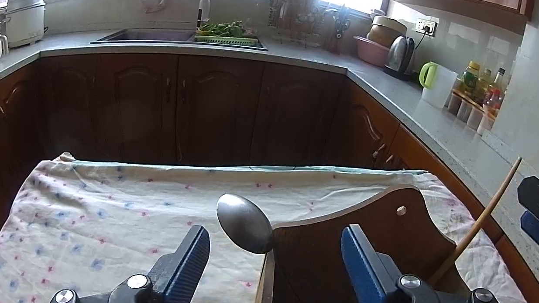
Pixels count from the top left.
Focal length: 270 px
| the metal spoon camera depth (mm) | 125 |
| the floral cloth camera range (mm) | 262 |
| length (the metal spoon) (mm) | 38 |
| estimated 3D distance, the floral cloth at column 111, row 245 to the metal spoon at column 245, row 223 (mm) | 232 |
